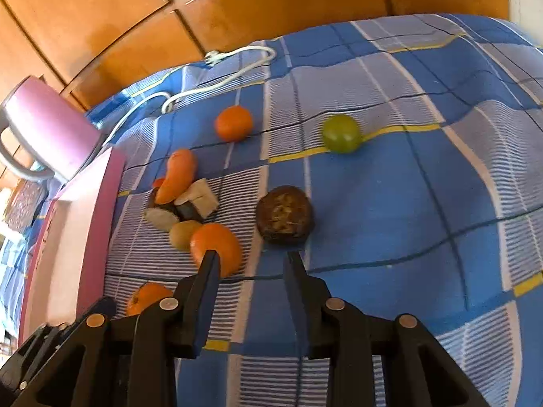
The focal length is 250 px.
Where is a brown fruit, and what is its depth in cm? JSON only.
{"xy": [285, 215], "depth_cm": 15.4}
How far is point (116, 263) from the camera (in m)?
0.22
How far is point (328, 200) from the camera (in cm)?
17.1
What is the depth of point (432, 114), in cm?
17.3
